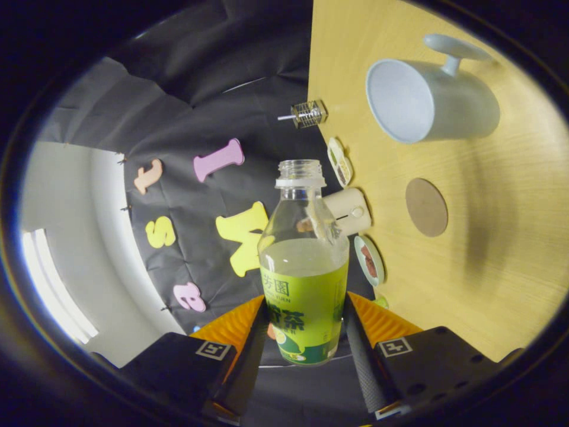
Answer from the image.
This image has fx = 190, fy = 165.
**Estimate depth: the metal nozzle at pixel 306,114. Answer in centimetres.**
52.0 centimetres

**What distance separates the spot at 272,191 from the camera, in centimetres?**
87.0 centimetres

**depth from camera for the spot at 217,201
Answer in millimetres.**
913 millimetres

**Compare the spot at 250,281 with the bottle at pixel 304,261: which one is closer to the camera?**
The bottle at pixel 304,261

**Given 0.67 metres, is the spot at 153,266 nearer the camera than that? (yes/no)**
No

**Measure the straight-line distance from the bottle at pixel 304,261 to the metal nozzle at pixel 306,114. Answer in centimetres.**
57.3 centimetres

